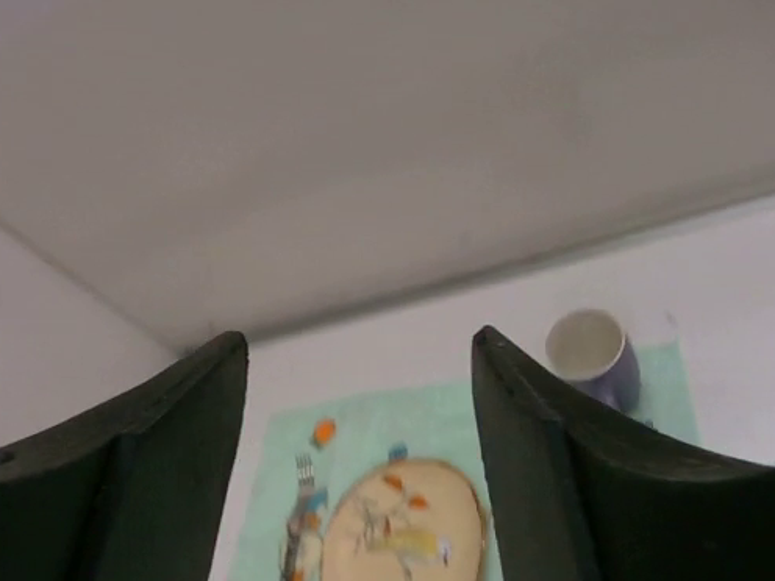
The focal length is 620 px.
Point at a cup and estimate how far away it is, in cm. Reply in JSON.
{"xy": [589, 352], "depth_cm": 59.0}
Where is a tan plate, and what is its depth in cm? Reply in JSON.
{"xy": [405, 539], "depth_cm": 65.9}
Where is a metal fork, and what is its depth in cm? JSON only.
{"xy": [305, 469], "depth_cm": 80.0}
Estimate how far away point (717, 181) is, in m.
0.72
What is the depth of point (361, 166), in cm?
76.9
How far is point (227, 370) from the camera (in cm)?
13.4
